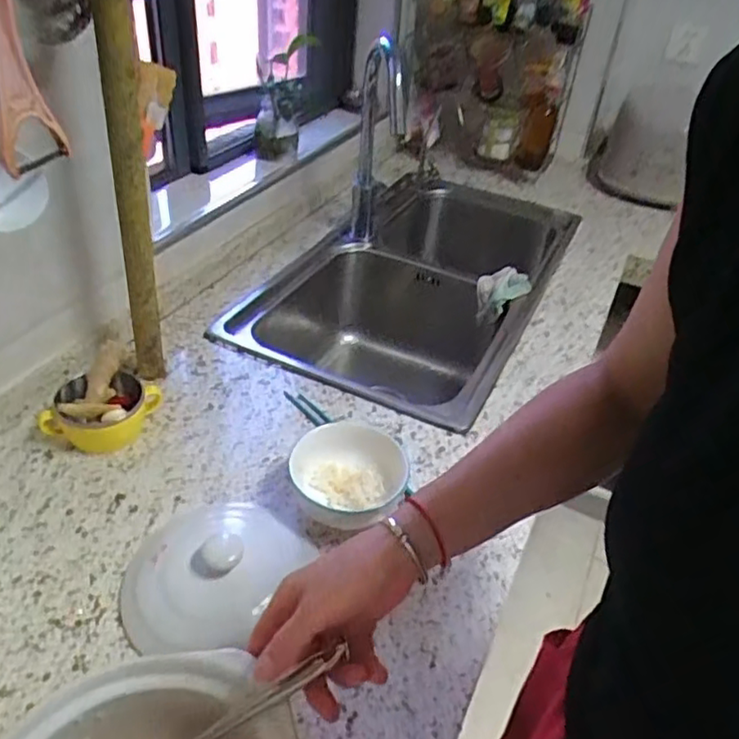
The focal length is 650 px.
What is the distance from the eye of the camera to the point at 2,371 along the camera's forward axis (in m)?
0.741

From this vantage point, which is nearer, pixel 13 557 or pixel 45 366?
pixel 13 557

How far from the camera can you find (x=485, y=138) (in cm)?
147.4

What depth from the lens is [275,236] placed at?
3.777 ft

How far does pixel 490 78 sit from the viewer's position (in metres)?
1.401

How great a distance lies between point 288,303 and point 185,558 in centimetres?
58.7

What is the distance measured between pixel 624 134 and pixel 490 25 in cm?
45.3

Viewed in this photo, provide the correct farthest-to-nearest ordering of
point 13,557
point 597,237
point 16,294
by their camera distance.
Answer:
point 597,237 > point 16,294 > point 13,557

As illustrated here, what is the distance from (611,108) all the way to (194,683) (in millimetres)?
1485

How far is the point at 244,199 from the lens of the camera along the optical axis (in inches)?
42.20

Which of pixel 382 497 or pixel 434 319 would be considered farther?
pixel 434 319

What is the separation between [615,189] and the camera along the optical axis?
1453mm

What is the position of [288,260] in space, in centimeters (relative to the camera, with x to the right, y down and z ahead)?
(-14.2, -19.3, 114.4)

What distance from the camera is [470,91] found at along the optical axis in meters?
1.419

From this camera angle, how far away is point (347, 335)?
48.82 inches

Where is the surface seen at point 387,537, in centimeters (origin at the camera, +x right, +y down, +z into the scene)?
(1.2, 11.2, 43.1)

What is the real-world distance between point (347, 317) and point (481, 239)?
0.393 meters

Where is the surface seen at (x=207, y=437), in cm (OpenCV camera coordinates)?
(-19.3, 8.1, 77.0)

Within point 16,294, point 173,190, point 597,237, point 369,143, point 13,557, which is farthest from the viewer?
point 597,237

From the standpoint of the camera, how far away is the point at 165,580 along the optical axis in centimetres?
59.8

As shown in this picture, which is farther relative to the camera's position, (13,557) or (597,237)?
(597,237)

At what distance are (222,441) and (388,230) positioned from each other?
641mm

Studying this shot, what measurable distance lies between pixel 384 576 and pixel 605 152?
140.0 cm
